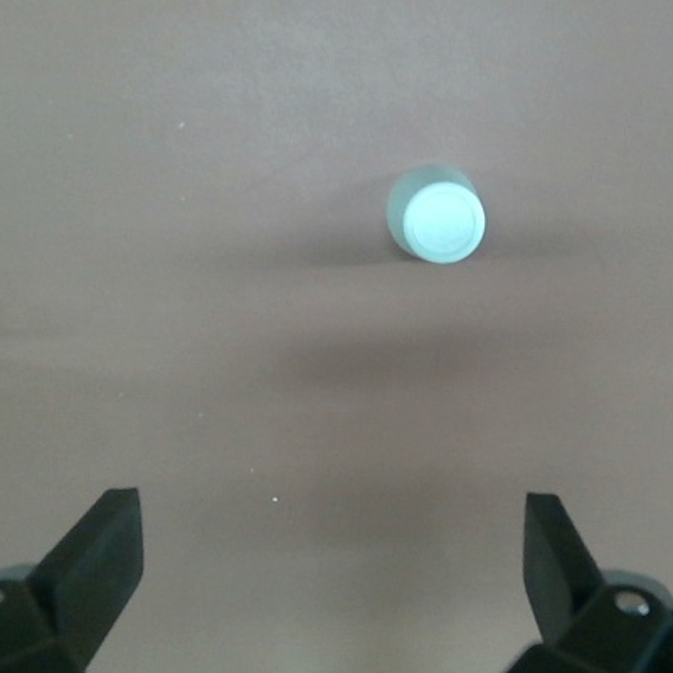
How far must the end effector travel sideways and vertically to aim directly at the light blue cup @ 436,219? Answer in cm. 5.0 cm right; 6.2 cm up
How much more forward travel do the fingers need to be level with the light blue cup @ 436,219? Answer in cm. 29.0 cm
